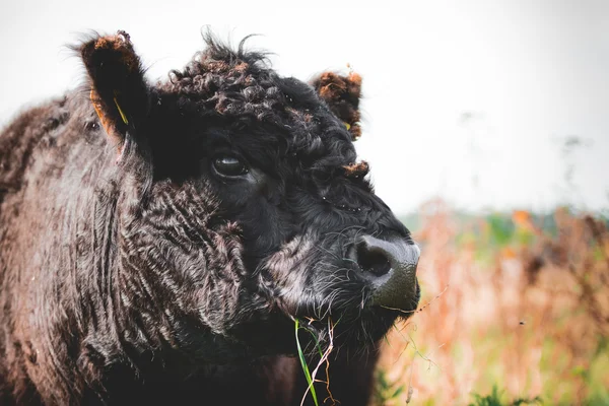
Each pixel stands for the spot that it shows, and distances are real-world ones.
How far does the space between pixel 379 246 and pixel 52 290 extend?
2.22 meters

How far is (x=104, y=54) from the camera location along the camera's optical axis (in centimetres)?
289

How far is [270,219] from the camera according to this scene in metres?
2.92

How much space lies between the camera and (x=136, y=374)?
346 centimetres

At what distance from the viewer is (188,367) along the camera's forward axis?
3.51m

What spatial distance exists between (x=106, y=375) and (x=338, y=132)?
6.63ft

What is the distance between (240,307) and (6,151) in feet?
9.71

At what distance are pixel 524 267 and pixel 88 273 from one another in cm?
452

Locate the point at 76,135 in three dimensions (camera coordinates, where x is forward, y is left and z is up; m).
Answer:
(4.06, 1.64, 0.48)

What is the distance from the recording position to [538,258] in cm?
603

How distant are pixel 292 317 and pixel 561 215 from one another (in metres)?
4.09

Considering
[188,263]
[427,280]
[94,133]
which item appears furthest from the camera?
[427,280]

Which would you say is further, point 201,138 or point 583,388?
point 583,388

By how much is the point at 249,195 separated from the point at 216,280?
0.48 m

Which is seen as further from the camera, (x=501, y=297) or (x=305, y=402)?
(x=501, y=297)

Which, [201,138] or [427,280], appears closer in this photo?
[201,138]

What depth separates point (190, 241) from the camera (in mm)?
3076

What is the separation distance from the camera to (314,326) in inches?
108

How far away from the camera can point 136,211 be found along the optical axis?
3225 mm

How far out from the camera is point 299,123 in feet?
9.98

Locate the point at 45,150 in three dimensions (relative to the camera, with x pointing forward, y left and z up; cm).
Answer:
(432, 198, 40)

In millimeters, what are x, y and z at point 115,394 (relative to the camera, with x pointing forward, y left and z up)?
(3484, 1167, -1180)

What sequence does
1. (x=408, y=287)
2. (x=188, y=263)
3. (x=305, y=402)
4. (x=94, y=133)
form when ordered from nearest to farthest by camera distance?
(x=408, y=287)
(x=188, y=263)
(x=94, y=133)
(x=305, y=402)
